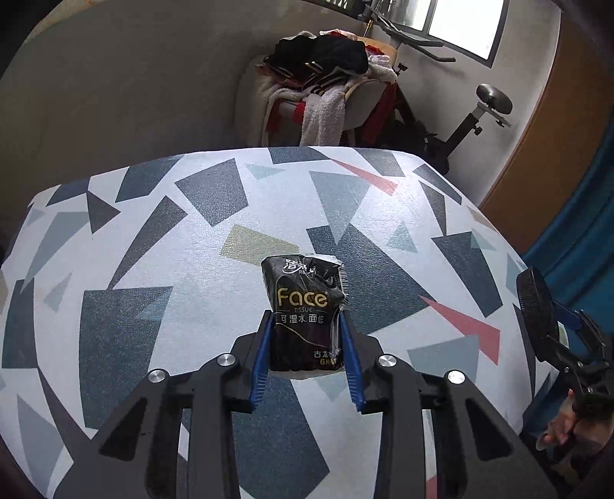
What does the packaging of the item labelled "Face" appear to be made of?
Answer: It appears to be made of thin, glossy plastic film.
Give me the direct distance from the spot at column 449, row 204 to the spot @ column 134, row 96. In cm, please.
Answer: About 107.4 centimeters
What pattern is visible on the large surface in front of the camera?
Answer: Scattered angular geometric shapes
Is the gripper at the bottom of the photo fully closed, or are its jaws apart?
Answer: The gripper is partly open, with its jaws apart on either side of the packet.
